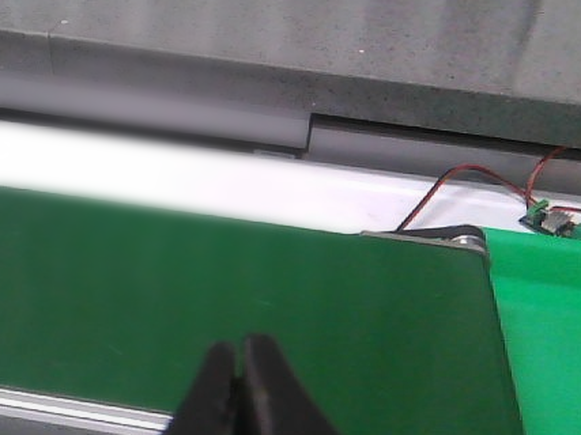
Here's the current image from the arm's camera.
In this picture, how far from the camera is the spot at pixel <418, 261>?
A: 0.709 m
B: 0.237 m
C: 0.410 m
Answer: C
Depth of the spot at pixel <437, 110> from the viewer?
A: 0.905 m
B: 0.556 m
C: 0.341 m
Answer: B
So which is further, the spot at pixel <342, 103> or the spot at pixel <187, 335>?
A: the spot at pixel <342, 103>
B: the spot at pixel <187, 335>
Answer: A
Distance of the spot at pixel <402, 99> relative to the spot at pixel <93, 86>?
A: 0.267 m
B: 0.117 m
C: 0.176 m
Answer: A
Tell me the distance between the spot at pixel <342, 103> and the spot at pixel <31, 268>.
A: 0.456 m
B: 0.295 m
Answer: B
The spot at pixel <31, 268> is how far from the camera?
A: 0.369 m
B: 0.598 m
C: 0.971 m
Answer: A
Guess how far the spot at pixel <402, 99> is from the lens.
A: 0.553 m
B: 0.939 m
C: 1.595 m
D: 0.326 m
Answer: A
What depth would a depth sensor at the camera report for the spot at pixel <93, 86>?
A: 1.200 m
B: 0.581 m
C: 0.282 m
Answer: B
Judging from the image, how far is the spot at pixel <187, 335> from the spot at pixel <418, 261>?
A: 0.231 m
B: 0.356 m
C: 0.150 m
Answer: C
